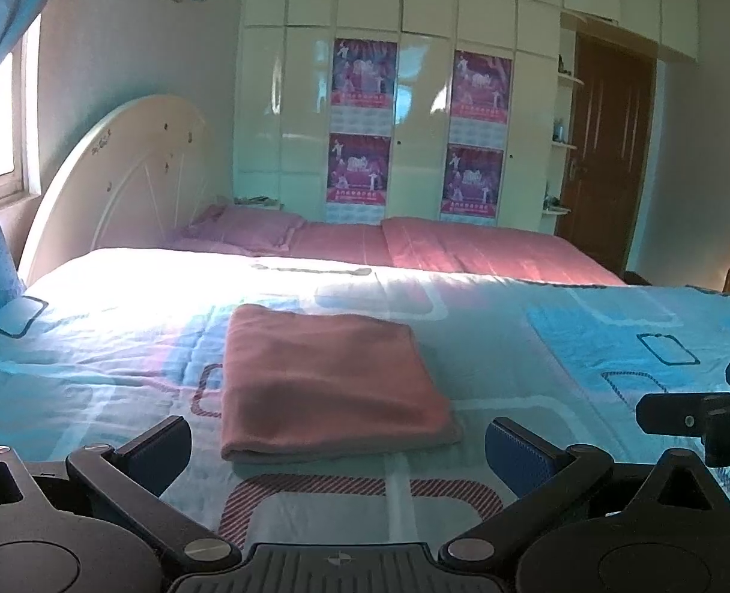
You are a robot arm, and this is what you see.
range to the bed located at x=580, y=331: 80.2 cm
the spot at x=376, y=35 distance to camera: 248.8 cm
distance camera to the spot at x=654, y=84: 306.5 cm
